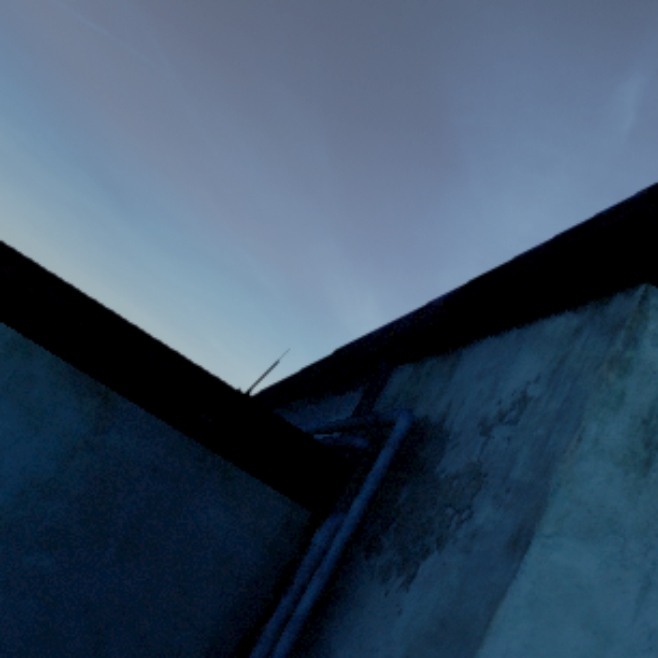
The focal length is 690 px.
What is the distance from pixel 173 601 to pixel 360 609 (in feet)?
3.36

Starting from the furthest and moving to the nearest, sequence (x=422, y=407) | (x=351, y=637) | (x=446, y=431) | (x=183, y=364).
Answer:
(x=183, y=364) > (x=422, y=407) > (x=446, y=431) > (x=351, y=637)

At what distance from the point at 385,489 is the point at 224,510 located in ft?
2.53

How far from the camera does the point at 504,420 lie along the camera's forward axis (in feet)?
6.36

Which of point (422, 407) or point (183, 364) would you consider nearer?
point (422, 407)

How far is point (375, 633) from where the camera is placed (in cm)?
188

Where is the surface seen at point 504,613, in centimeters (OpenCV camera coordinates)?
(37, 60, 143)

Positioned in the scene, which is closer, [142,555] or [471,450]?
[471,450]

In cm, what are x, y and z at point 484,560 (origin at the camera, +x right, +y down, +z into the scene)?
(37, 54, 160)

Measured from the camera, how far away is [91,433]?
2.79 meters

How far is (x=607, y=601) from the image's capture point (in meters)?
1.50

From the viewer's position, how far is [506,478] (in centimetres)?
173

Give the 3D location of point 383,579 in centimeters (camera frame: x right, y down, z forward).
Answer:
(17, 74, 204)

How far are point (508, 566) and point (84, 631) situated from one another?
187cm

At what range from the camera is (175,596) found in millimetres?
2764

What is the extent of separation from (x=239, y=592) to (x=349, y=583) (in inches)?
29.8

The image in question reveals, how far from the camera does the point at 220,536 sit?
285 cm

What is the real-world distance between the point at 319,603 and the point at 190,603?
32.8 inches

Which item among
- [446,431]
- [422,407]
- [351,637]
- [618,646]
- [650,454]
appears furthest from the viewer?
[422,407]

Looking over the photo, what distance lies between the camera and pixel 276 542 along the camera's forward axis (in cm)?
290

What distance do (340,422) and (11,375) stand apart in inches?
54.1

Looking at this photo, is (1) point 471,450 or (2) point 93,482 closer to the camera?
(1) point 471,450

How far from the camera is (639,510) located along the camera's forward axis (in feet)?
5.11
